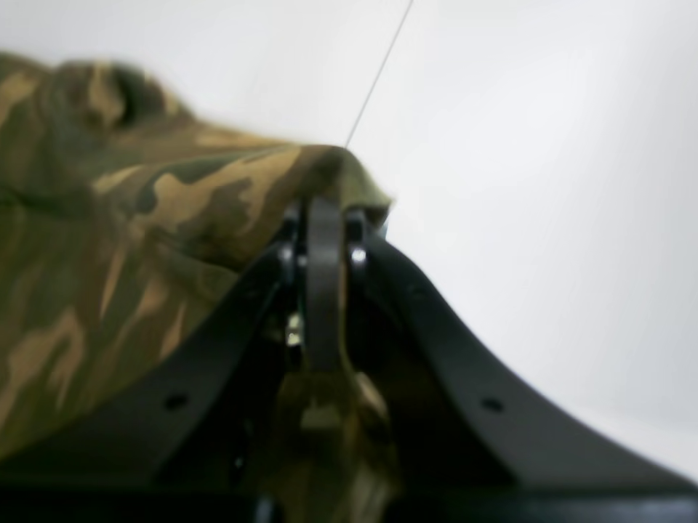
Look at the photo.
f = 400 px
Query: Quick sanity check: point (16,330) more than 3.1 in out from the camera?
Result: Yep
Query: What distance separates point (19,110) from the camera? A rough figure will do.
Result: Point (19,110) lies at roughly 20 cm from the camera.
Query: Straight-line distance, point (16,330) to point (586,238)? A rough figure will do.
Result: Between point (16,330) and point (586,238), the distance is 28 cm.
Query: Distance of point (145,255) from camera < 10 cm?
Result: Nope
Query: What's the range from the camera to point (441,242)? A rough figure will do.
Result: Point (441,242) sits 21 cm from the camera.
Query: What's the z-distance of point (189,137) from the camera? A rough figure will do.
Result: The estimated depth of point (189,137) from the camera is 19 cm.
